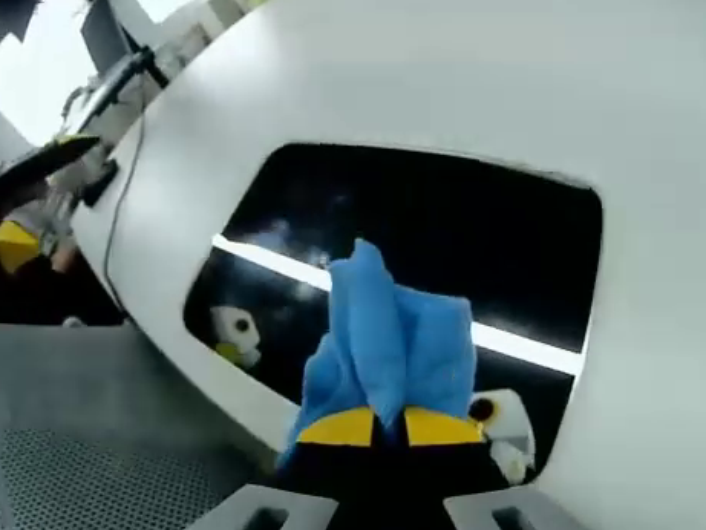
1. Range to the point at <454, 313>? Round it.
12cm
2. For this image, determine the depth of the crumpled blue cleaning cloth at <388, 336>. Round it.
11cm
3. the point at <478, 55> vs the point at <345, 198>, which is further away
the point at <478, 55>
4. Need to know the nearer one: the point at <222, 267> or the point at <608, 267>.
the point at <608, 267>
5. The point at <421, 149> and the point at <576, 444>: which of them is farther from the lens?
the point at <421, 149>
6. For the log: distance between the point at <421, 149> and the crumpled blue cleaning cloth at <388, 336>? Round it.
13cm
